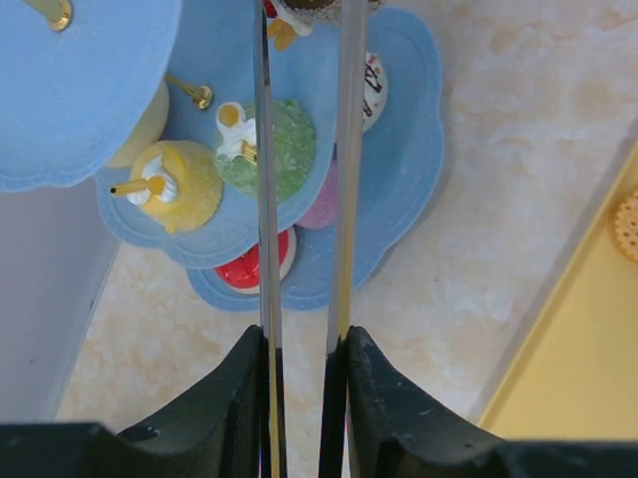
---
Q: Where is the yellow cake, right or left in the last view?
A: left
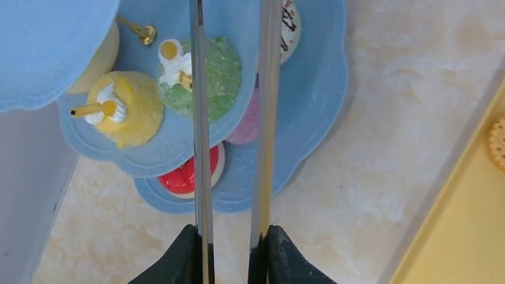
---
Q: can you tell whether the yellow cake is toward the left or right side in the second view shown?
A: left
